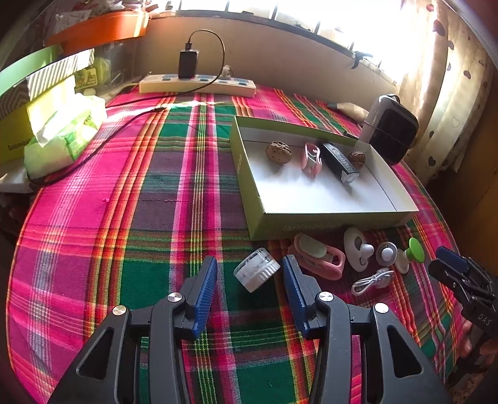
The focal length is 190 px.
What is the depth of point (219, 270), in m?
0.131
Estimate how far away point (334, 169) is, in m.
0.231
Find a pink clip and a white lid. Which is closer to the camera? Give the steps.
Pink clip: pixel (310, 160), depth ≈ 21.9 cm
White lid: pixel (260, 265), depth ≈ 11.2 cm
Compare the depths: 11.2 < 21.9
Closer to the camera: white lid
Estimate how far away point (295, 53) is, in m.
0.423
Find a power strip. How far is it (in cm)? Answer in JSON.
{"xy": [154, 83], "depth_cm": 29.5}
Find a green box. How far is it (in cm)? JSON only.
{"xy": [286, 202], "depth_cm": 18.3}
